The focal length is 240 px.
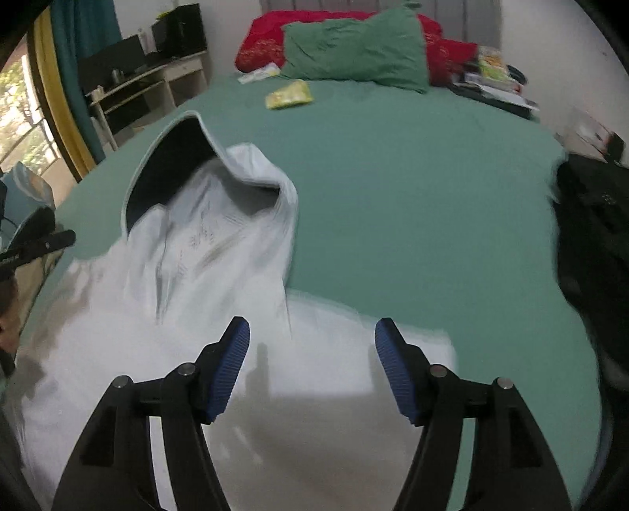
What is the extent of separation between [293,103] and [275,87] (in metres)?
0.32

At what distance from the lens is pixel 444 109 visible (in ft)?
1.60

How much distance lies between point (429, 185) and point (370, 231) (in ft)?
0.39

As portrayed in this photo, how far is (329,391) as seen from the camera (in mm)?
139

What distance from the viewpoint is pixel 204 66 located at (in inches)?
52.16

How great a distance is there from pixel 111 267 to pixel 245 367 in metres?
0.23

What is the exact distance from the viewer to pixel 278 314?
0.567 feet

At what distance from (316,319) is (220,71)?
2100 mm

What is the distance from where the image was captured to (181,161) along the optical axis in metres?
0.26

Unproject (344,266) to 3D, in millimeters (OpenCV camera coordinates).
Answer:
(26, 9, 209)

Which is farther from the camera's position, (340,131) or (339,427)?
(340,131)

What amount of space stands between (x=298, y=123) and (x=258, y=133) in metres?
0.08

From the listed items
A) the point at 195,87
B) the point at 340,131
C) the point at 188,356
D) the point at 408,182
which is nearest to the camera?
the point at 188,356

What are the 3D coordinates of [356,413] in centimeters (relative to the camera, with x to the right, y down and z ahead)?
(2.7, 10.1, 13.1)

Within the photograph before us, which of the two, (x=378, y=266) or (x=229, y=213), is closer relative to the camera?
(x=378, y=266)

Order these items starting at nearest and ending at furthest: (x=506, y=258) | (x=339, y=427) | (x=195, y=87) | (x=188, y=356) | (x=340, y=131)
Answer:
(x=339, y=427) < (x=188, y=356) < (x=506, y=258) < (x=340, y=131) < (x=195, y=87)

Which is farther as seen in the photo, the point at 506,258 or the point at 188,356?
the point at 506,258

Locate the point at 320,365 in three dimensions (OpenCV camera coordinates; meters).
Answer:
(0.004, 0.072, 0.149)

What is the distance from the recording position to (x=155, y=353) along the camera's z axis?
16.0 cm

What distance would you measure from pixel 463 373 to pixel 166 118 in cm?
103.5

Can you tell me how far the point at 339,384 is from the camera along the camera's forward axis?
0.460ft

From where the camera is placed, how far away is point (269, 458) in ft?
0.37

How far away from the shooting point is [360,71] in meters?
0.65
